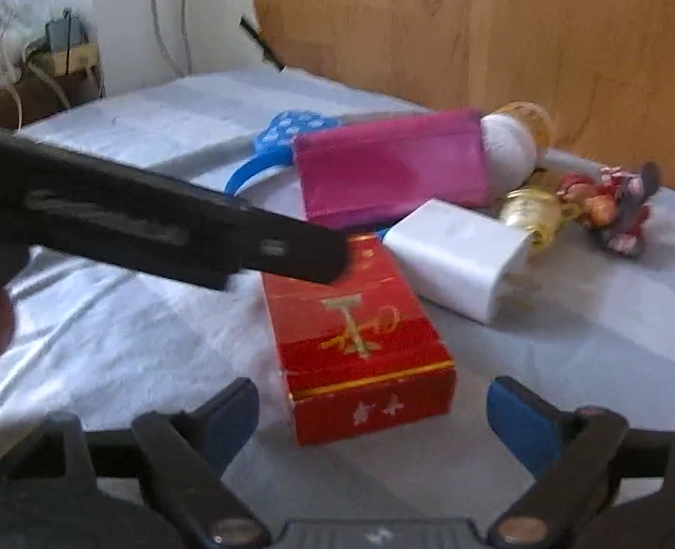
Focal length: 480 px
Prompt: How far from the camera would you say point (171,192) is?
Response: 4.1 inches

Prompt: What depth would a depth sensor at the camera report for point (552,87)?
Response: 14.6 inches

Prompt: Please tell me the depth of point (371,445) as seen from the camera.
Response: 5.9 inches

